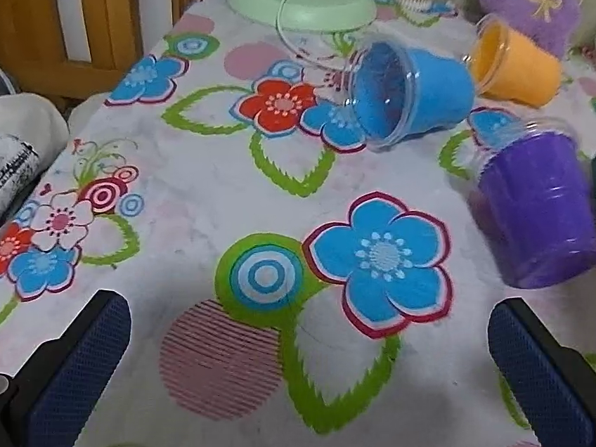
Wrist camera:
Which side of the blue cup seen at 386,107, right or left from the camera's view, is farther from the purple cup seen at 530,202 for a hand to reach in?
Left
If a robot sorting these two by position mixed up its rule and ordered them left-to-right instead of right-to-left, which comes first, the blue cup seen at 386,107 or the purple cup seen at 530,202?
The blue cup
Suppose a radar at the camera lens pinged once. Would the echo off the purple cup seen at 530,202 arrive before the echo off the orange cup seen at 507,65?
Yes
If the picture loses rows of pixels from its top, does the purple cup seen at 530,202 outlast the blue cup seen at 386,107?
Yes
In a camera coordinate system whose z axis points into the scene, would the purple cup seen at 530,202 sit at a higher z than the blue cup seen at 386,107?
No
